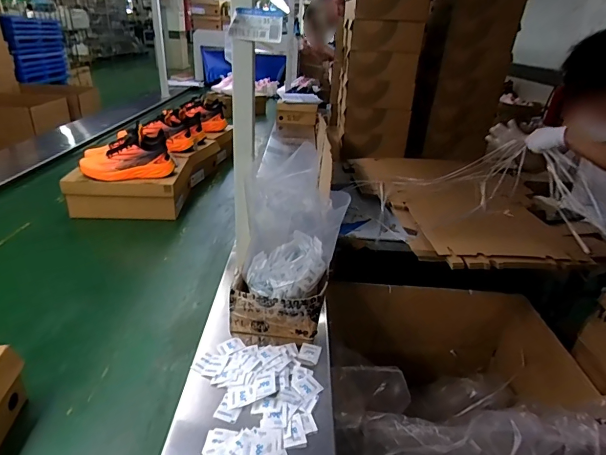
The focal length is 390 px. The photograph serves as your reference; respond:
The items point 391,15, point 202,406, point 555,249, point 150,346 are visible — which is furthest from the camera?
point 391,15

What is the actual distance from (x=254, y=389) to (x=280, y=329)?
0.13 m

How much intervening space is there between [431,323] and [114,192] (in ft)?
3.29

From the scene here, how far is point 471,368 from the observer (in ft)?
4.14

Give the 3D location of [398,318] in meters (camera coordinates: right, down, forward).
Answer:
(0.284, 0.270, 1.168)

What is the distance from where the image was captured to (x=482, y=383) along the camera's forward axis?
1.06 metres

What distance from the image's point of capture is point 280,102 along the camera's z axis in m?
2.29

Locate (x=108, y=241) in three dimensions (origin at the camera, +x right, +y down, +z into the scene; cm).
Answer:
(-51.0, 3.8, 102.8)

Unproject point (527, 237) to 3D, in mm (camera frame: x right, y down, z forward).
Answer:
(651, 28, 1136)

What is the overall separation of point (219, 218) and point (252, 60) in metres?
0.59

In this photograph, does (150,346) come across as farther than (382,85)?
No

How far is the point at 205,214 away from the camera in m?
1.24

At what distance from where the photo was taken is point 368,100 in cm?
172.8

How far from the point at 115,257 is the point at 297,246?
0.48 m

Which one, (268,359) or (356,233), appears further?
(356,233)

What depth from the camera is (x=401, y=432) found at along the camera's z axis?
0.71m

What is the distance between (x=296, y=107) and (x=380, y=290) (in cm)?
145.6

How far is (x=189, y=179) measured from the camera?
1.37m

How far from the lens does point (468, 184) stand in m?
1.23

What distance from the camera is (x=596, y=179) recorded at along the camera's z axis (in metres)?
1.21

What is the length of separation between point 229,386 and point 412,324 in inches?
27.99

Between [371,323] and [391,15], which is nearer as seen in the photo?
[371,323]

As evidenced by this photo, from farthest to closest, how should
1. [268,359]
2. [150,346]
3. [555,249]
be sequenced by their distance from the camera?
[555,249], [150,346], [268,359]
